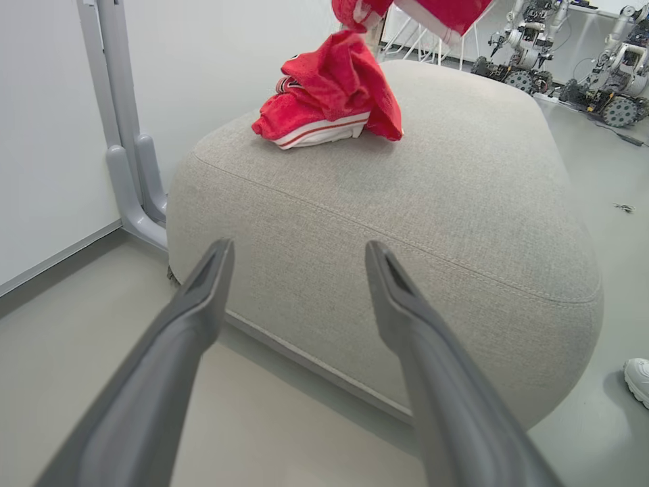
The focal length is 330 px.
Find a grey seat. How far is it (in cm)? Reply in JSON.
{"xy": [396, 203], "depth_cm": 36.9}
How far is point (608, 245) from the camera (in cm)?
102.1
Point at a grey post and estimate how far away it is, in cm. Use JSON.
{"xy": [127, 135], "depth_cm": 64.6}
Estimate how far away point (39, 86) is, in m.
0.48
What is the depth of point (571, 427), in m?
0.54
